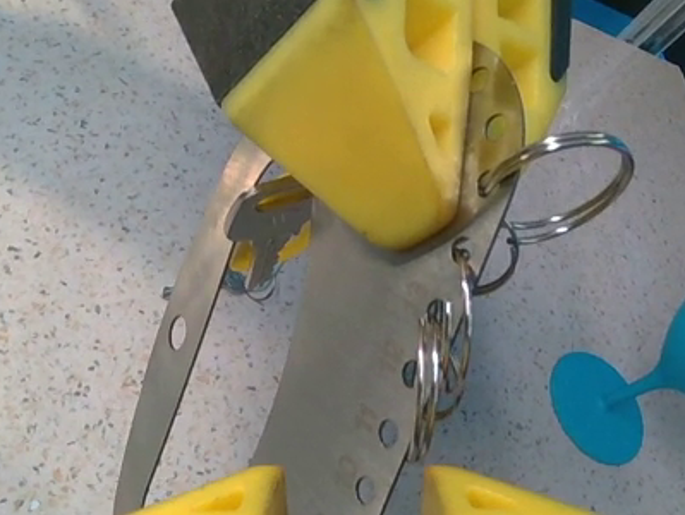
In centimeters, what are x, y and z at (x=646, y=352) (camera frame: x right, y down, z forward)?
(22.0, 6.9, 48.4)

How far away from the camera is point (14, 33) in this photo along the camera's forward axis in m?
0.371

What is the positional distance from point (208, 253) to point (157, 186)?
0.734 feet

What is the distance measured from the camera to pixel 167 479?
291mm

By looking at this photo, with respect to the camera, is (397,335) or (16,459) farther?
(16,459)

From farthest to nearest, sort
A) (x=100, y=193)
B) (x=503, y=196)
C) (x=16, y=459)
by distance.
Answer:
(x=100, y=193), (x=16, y=459), (x=503, y=196)

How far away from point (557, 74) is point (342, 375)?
0.065 metres

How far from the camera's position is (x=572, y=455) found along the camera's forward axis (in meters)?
0.403

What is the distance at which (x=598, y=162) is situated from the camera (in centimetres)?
58.5

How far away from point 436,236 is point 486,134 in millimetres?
18

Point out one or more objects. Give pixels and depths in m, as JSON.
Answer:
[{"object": "yellow-headed key", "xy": [260, 236], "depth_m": 0.154}, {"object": "grey strap", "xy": [349, 399], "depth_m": 0.113}]

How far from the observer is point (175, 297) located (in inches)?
6.35

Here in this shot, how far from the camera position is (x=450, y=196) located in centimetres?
10.1

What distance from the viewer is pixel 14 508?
0.260 metres

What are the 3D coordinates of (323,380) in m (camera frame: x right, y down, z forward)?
(-0.003, 0.022, 0.119)

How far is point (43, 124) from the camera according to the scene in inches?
13.81

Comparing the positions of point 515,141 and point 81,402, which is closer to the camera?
point 515,141

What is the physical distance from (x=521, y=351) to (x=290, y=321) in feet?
0.518
